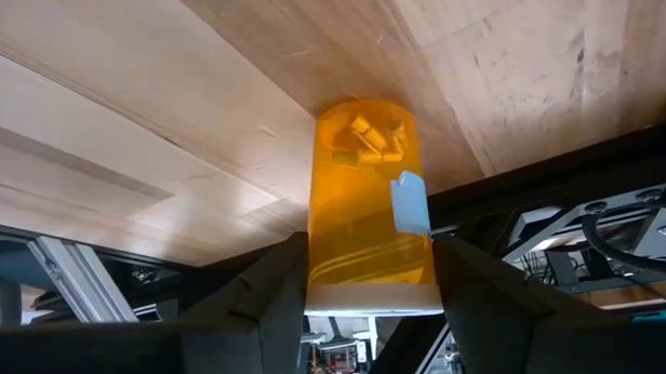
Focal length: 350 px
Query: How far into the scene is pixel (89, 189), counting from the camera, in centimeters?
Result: 16.2 cm
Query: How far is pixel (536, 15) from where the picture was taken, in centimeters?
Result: 9.3 cm
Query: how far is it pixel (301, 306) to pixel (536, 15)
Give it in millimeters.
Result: 100 mm
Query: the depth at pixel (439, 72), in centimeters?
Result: 11.0 cm
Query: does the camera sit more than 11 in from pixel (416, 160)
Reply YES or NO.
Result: NO
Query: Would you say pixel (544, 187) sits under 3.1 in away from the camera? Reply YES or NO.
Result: NO
